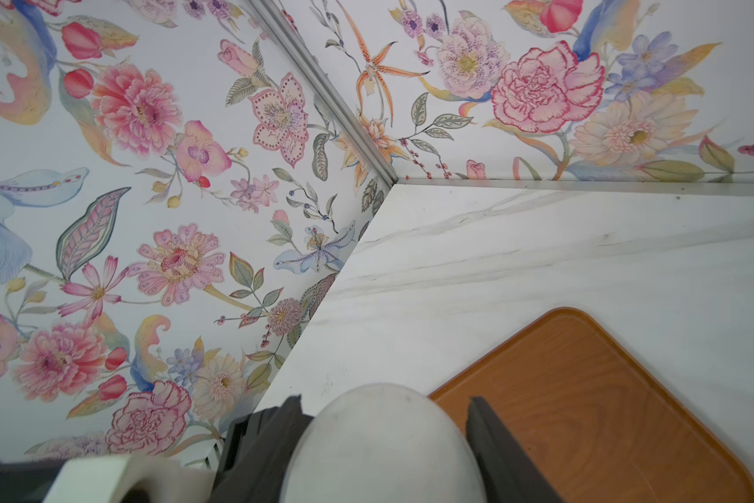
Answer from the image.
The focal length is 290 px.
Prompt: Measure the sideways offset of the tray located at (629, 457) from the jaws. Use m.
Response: 0.243 to the right

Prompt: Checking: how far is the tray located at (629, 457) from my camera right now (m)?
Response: 0.293

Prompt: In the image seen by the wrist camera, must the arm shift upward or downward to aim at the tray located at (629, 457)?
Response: down

